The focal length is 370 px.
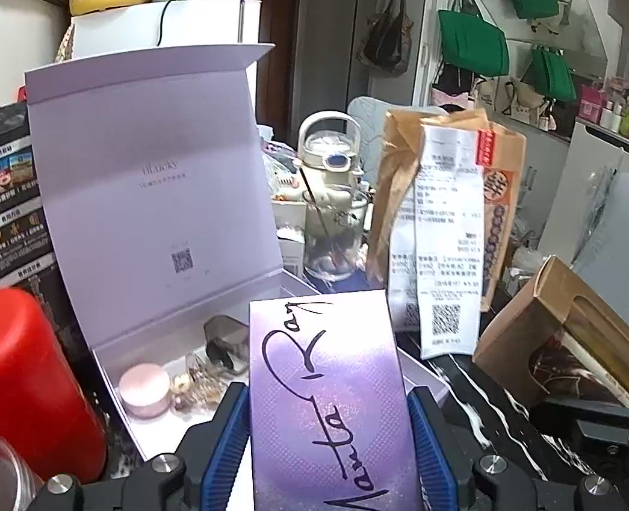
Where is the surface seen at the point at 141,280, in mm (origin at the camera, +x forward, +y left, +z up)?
(303, 154, -19)

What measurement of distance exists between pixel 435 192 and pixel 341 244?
0.578ft

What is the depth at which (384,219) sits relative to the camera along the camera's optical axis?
401 mm

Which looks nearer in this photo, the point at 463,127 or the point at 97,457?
the point at 97,457

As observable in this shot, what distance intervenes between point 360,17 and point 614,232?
2.720 meters

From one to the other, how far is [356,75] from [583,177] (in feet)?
6.756

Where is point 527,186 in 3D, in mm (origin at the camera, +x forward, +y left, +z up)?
(2002, -1314, 464)

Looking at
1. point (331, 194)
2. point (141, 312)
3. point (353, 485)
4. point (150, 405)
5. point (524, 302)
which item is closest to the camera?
point (353, 485)

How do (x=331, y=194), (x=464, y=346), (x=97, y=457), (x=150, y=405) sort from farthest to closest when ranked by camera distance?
(x=331, y=194)
(x=464, y=346)
(x=150, y=405)
(x=97, y=457)

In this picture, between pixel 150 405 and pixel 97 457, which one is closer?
pixel 97 457

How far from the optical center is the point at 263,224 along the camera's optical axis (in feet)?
1.252

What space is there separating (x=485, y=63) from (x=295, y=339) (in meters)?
2.023

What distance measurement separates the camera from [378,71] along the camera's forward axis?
7.444 ft

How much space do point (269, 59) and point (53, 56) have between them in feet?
10.253

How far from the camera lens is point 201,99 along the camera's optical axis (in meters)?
0.325

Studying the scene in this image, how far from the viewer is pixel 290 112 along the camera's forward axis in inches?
149.69

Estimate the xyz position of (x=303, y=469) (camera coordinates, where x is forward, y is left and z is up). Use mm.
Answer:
(93, 3, -61)

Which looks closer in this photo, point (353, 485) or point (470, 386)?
point (353, 485)

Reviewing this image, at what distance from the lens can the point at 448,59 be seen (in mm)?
1646

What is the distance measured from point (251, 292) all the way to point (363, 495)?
1.010ft

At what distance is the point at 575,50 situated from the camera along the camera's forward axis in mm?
1882

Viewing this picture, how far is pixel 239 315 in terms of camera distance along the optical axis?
380 mm

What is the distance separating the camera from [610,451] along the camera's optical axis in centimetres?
8.6
